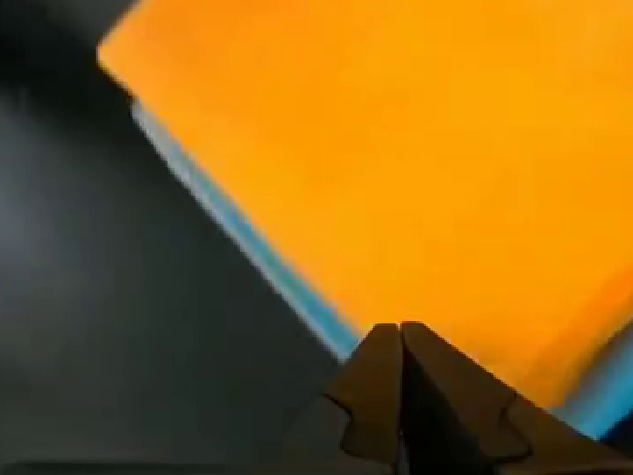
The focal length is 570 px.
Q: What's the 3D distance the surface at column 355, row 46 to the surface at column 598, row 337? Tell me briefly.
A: About 0.104 m.
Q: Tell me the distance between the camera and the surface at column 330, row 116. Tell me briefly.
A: The surface at column 330, row 116 sits about 0.164 m away.
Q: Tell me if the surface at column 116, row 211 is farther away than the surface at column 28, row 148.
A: nope
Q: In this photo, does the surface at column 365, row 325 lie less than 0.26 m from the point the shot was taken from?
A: yep
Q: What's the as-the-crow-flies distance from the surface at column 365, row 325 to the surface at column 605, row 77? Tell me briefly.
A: Straight line: 0.083 m.
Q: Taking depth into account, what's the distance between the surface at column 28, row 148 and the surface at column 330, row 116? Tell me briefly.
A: Looks like 0.229 m.
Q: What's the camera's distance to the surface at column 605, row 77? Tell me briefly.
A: Close to 0.133 m.
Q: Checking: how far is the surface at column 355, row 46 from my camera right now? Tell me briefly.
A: Roughly 0.167 m.
